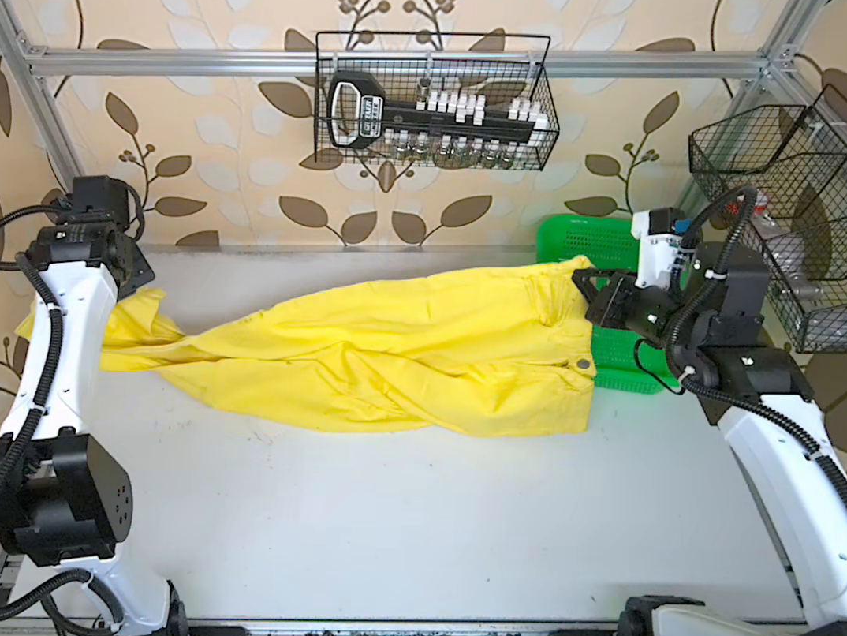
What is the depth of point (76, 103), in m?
1.01
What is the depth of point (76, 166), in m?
1.09
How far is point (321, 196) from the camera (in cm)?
115.1
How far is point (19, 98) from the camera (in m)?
0.96
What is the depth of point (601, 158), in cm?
109.2
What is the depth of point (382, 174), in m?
1.13
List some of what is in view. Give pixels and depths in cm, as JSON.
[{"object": "black tool with white pegs", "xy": [360, 113], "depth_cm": 85.7}]
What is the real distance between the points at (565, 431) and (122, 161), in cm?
92.6
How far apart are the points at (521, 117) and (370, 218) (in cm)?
42.8
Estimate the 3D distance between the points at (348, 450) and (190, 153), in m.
0.62
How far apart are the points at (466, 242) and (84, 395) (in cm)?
92.7
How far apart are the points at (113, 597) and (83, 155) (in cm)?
81.9
